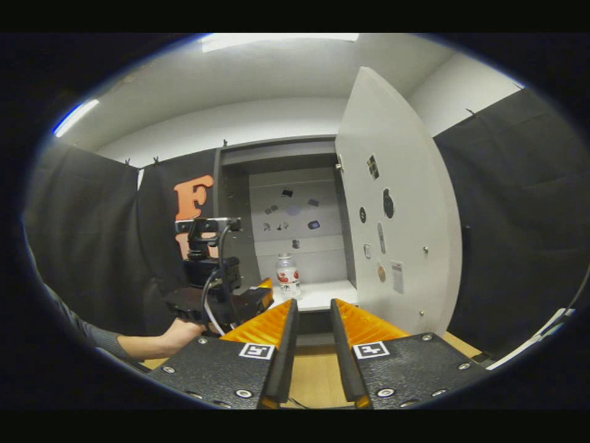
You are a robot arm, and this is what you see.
Along the optical axis, the spot at pixel (182, 280) is offset behind the spot at pixel (303, 142) by 40 cm.
The spot at pixel (266, 159) is at a depth of 57 cm.
Subtracting the depth of the spot at pixel (338, 265) from that of the spot at pixel (232, 112) gives 29 cm.
A straight line from the spot at pixel (182, 280) to the spot at pixel (358, 317) would be 121 cm long.
The z-distance from the camera to the spot at pixel (386, 326) is 9 cm.
Measured from the camera, the spot at pixel (358, 317) is 10 cm away.
The distance from the spot at pixel (266, 159) to the spot at pixel (386, 326) is 60 cm.
